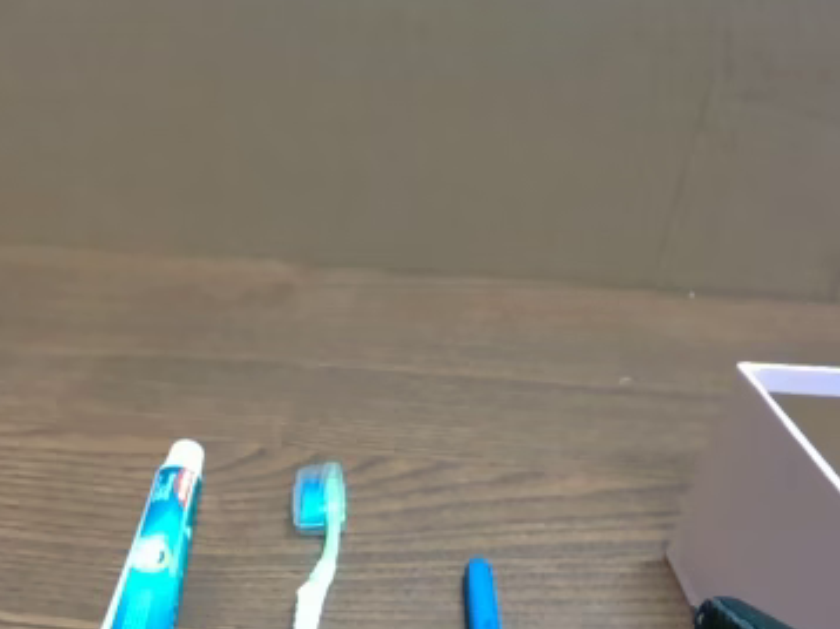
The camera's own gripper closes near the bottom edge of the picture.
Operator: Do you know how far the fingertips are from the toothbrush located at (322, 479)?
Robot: Approximately 28.6 cm.
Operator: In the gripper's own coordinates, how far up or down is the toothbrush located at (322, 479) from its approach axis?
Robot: Down by 15.1 cm.
